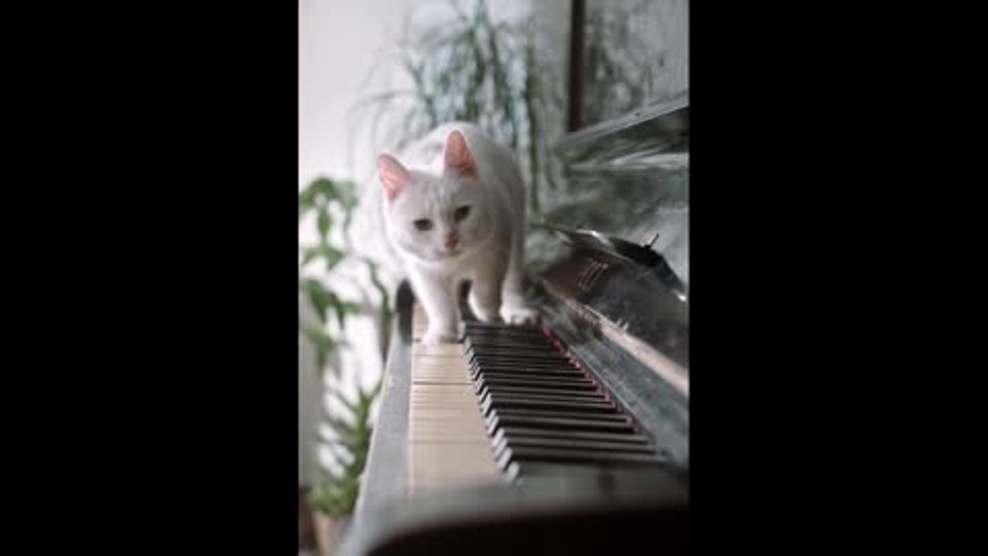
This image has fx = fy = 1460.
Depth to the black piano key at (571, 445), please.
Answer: Approximately 84.3 cm.
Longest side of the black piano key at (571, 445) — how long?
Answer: I'd say 9.3 cm.
